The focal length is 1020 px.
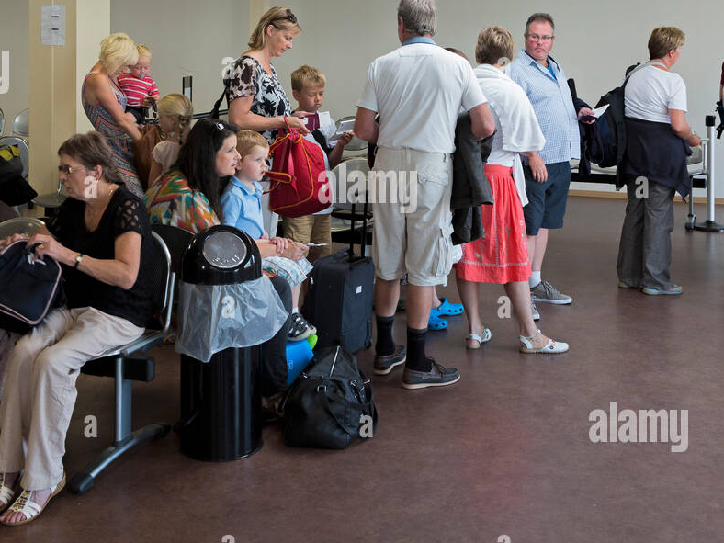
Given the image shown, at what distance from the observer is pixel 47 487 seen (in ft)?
11.0

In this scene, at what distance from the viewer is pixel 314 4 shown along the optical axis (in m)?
13.3

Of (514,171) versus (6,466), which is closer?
(6,466)

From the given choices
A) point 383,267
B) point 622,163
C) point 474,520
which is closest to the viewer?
point 474,520

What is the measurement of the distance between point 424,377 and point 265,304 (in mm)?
1160

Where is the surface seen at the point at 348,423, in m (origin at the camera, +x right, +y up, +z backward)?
(-0.05, -0.58, -3.94)

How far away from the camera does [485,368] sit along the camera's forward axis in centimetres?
501

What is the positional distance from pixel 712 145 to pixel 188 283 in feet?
23.5

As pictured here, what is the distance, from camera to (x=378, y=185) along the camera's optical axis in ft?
14.8

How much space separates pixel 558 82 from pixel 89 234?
3404 mm

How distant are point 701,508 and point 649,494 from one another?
7.3 inches

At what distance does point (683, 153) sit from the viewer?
21.1 ft

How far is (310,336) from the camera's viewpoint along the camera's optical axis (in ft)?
14.7

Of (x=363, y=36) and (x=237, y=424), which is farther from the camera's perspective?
(x=363, y=36)

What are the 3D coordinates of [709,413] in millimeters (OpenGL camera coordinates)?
(1481, -605, -4355)

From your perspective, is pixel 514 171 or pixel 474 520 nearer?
pixel 474 520

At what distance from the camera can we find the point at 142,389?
15.4 ft

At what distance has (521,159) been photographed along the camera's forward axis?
5.63m

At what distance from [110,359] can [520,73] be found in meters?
3.31

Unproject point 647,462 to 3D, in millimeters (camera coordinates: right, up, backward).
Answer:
(1062, -711, -3818)

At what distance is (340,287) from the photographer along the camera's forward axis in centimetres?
481

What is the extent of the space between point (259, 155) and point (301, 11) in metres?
9.59

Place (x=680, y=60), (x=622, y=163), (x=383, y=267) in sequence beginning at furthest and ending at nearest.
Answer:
(x=680, y=60), (x=622, y=163), (x=383, y=267)
